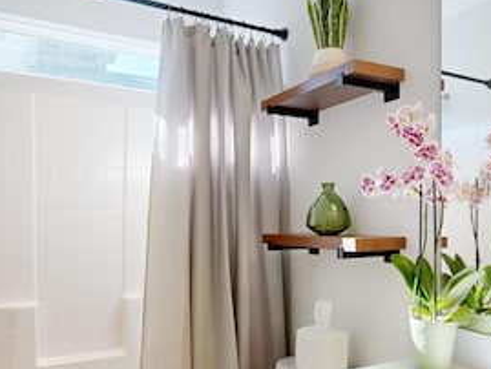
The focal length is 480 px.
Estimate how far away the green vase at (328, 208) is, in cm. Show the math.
Edges: (328, 181), (328, 235)
Real span: about 18.1 cm
Apparent span = 235 - 181 = 54 px
Distance from the camera = focal length * real span / apparent span = 480 * 18.1 / 54 = 160.9 cm
